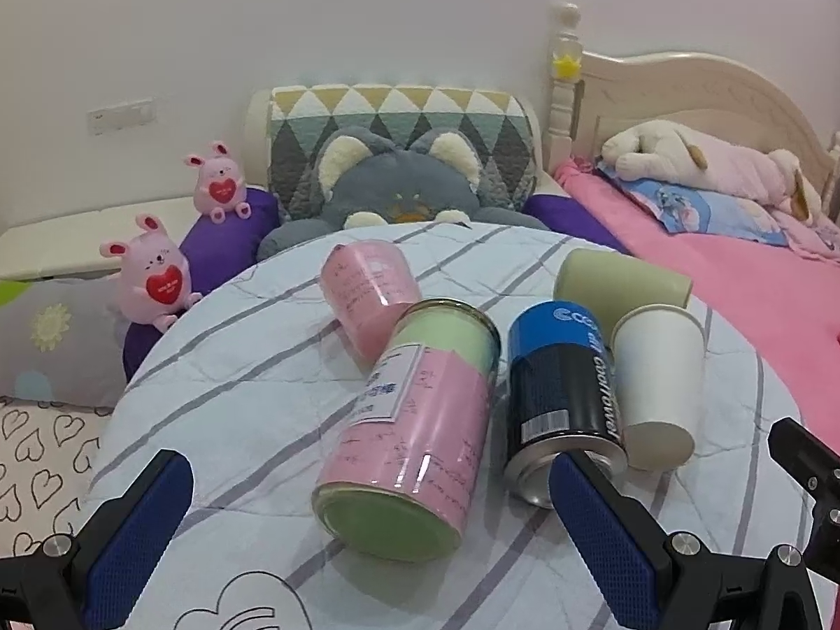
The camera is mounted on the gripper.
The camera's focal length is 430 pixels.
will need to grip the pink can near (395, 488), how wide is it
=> 6.1 cm wide.
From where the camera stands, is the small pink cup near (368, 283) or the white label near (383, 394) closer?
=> Looks like the white label.
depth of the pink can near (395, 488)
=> I'd say 14.9 cm.
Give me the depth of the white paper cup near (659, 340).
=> Maybe 22.1 cm.
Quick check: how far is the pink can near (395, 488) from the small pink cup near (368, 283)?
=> It comes to 15.5 cm.
